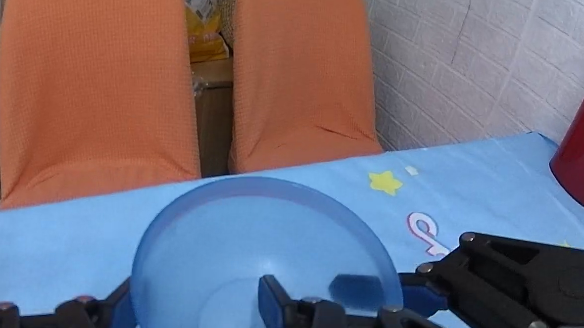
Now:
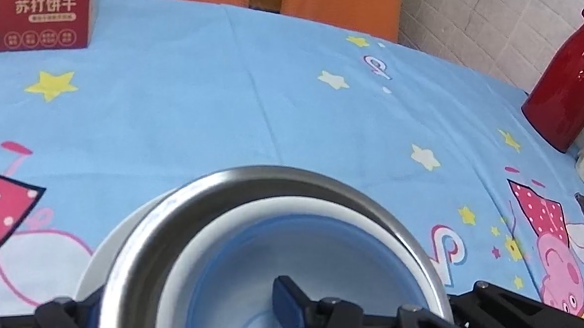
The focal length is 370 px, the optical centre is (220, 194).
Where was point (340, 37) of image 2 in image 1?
[362, 188]
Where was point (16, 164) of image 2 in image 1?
out of view
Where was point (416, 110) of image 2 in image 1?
hidden
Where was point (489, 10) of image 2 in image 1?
[478, 35]
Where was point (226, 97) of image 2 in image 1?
out of view
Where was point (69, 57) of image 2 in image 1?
out of view
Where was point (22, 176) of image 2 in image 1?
out of view
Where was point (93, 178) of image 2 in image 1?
out of view
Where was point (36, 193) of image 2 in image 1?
out of view
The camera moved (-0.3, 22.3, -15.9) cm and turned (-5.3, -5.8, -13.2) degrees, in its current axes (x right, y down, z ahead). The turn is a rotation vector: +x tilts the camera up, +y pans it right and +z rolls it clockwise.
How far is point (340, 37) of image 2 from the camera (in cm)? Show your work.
Same point in image 1: (362, 188)
Lens distortion: too large to triangulate
Depth by eye ≈ 47.4 cm
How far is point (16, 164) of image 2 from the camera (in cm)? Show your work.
Same point in image 1: out of view, so can't triangulate
Depth by eye ≈ 22.1 cm
